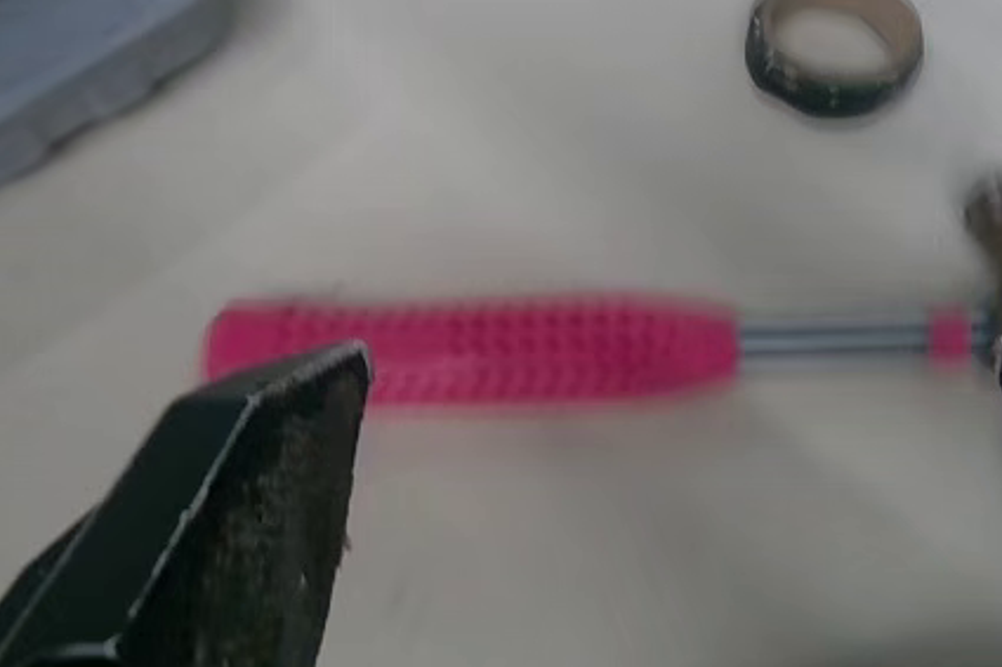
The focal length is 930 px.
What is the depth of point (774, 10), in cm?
22.9
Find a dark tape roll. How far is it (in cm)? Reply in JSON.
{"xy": [821, 93], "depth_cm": 21.3}
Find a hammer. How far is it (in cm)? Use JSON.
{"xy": [585, 345], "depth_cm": 17.0}
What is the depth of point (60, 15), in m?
0.207
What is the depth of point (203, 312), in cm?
18.3
